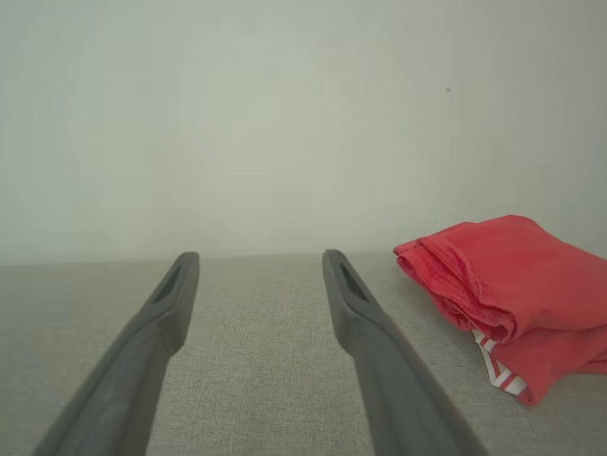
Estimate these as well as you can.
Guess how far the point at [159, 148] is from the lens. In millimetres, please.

Close to 542 mm.

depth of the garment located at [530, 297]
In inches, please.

Roughly 8.8 in.

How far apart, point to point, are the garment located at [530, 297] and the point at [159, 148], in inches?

That's roughly 21.8 in.

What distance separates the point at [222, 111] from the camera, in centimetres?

I'd estimate 52.5 cm.

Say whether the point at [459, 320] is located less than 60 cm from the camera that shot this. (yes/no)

yes

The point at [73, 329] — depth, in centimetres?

It's about 27.2 cm away.

